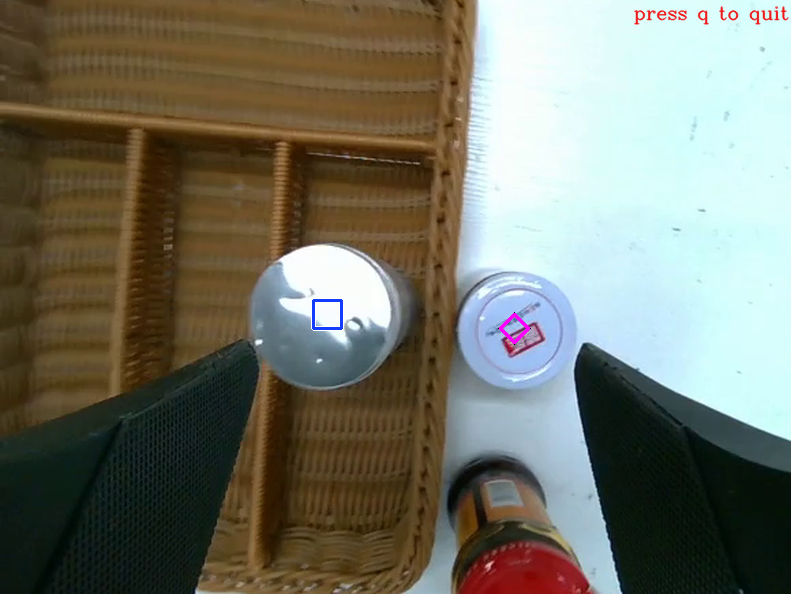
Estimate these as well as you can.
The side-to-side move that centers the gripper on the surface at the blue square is 3.7 centimetres left.
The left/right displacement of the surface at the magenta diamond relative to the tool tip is 4.6 centimetres right.
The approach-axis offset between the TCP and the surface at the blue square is 4.5 centimetres.
